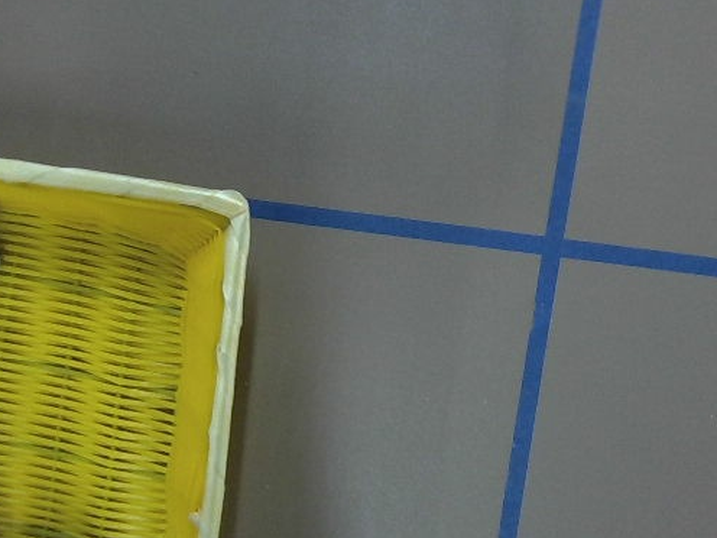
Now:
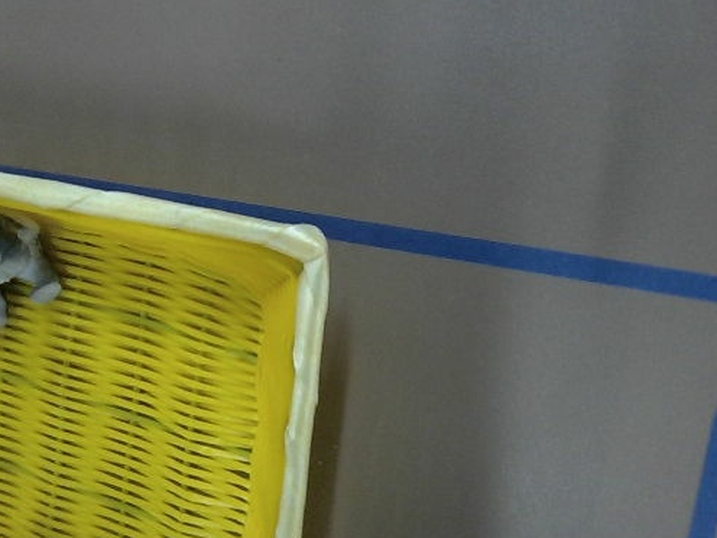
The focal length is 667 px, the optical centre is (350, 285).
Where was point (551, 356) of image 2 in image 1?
[414, 298]
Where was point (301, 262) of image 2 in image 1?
[228, 218]
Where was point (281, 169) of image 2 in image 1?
[200, 159]
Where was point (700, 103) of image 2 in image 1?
[510, 111]
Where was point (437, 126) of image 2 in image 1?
[324, 126]
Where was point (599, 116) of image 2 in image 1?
[442, 119]
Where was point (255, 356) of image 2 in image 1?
[179, 310]
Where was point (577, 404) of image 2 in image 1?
[434, 334]
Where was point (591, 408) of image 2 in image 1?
[445, 336]
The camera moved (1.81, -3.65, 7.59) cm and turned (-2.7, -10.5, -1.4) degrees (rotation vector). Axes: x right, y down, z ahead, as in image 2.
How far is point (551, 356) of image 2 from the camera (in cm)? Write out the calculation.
Same point in image 1: (414, 298)
Lens distortion: small
Corrected for the turn = (414, 298) rotated by (2.7, 10.5, 1.4) degrees = (541, 270)
Shift in y = 270 - 356 = -86 px
Pixels from centre = 270 - 285 = -15 px
Depth = (focal length · move down - pixels from centre · move ahead) / shift = (667 · (-3.65) - (-15) · 7.59) / (-86) = (-2434.55 - (-113.85)) / (-86) = -2320.7 / (-86) = 27.0 cm
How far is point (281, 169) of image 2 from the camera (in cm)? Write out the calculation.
Same point in image 1: (200, 159)
Lens distortion: small
Corrected for the turn = (200, 159) rotated by (2.7, 10.5, 1.4) degrees = (327, 127)
Shift in x = 327 - 281 = 46 px
Pixels from centre = 327 - 350 = -23 px
Depth = (focal length · move right - pixels from centre · move ahead) / shift = (667 · 1.81 - (-23) · 7.59) / 46 = (1207.27 - (-174.57)) / 46 = 1381.84 / 46 = 30.0 cm
